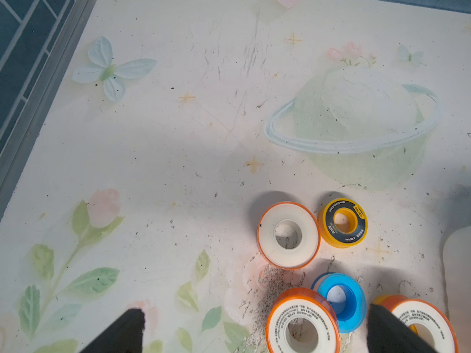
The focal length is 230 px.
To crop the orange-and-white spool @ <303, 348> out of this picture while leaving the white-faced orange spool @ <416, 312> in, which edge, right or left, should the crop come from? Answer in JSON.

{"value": "left"}

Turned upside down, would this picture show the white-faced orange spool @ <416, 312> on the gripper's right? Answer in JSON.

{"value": "no"}

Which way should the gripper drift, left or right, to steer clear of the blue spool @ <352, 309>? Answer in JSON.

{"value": "left"}

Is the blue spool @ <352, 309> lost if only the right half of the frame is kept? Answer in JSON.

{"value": "no"}

